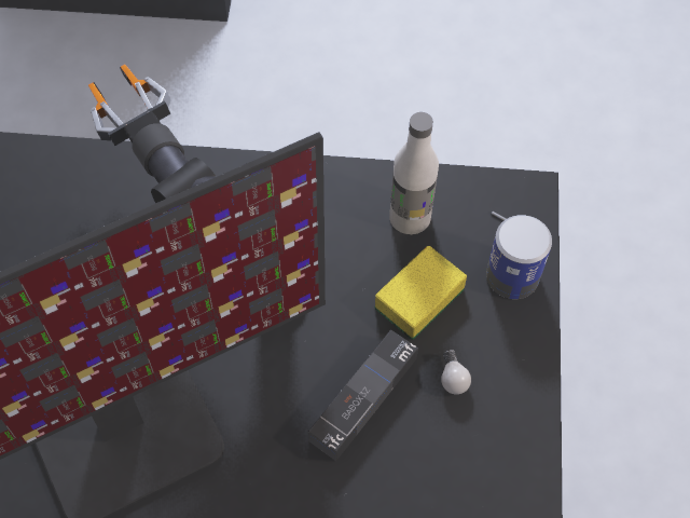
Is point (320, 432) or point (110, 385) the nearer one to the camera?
point (110, 385)

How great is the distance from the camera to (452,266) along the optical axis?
4.951 feet

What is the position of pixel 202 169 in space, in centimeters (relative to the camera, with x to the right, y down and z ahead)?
(-17.6, -11.0, 134.2)

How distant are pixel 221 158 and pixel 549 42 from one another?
3.949ft

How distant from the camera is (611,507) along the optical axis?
204.0 centimetres

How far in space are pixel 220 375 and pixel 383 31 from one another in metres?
1.347

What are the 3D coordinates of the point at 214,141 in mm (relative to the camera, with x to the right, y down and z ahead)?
(-293, -262, 2436)

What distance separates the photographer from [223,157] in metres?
1.643

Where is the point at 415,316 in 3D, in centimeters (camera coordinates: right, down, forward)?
(9.4, 7.7, 147.0)

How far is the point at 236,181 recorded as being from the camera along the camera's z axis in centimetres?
105.6

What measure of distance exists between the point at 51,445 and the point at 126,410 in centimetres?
12.5

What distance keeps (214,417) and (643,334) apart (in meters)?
1.093

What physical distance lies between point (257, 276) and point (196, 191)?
0.712 feet

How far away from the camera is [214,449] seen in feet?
4.618

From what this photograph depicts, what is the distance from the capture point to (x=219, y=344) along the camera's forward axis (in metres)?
1.325

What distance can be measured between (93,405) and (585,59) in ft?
5.440

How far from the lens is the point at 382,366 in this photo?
1.439 m

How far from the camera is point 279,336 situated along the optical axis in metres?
1.499

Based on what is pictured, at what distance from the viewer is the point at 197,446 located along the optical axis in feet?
4.624

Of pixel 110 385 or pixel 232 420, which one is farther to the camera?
pixel 232 420
